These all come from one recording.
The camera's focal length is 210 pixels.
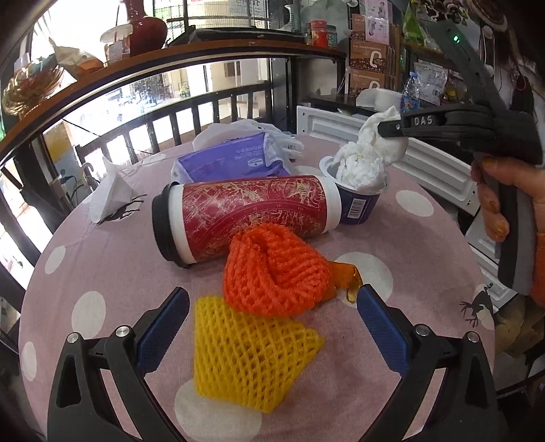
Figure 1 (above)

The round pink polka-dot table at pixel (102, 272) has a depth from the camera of 20.6 cm.
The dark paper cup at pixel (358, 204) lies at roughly 22.1 cm from the camera.
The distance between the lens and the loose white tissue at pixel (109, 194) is 26.3 cm.
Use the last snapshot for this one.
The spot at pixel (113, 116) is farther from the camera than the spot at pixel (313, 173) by 38.8 cm.
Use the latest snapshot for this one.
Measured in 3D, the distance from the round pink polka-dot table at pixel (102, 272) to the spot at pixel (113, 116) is 101.6 cm.
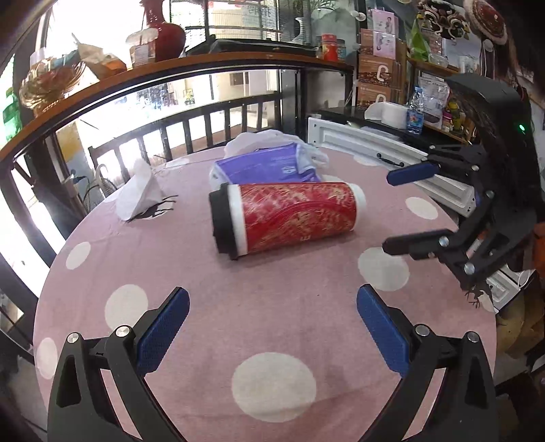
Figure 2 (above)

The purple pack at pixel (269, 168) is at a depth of 31.7 cm.
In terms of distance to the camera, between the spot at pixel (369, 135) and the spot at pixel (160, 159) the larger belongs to the spot at pixel (160, 159).
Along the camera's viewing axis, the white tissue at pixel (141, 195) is 30.2 cm out.
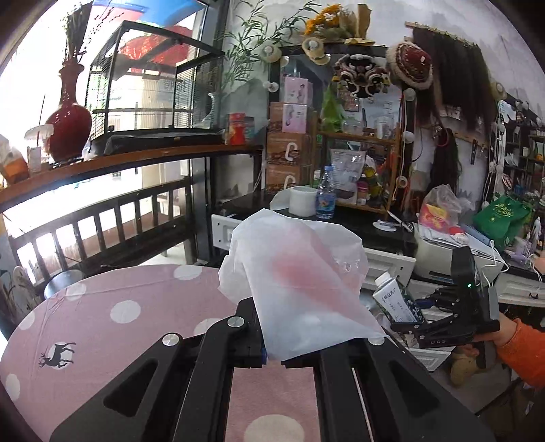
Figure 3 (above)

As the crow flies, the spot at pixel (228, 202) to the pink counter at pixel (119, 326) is 69.8 cm.
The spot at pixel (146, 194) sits 110.7 cm from the camera.
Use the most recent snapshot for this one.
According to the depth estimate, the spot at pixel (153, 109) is 82.0 cm from the camera.
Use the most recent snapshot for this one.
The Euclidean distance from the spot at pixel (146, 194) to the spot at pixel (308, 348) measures 133.3 cm.
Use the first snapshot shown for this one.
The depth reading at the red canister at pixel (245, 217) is 18.0 cm.
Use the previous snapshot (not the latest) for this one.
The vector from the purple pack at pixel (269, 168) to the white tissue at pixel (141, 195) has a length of 22.3 cm.
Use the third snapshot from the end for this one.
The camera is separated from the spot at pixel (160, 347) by 7.2 cm.
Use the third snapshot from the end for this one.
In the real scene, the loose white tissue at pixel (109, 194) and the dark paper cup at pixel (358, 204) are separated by 36.7 cm, point to point.
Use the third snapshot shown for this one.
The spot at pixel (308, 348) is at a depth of 6.6 cm.
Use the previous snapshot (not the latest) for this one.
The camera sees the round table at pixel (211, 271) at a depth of 23.7 cm.
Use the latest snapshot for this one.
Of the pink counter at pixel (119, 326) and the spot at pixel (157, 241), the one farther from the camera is the spot at pixel (157, 241).
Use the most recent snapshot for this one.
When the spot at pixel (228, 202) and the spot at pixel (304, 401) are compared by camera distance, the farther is the spot at pixel (228, 202).
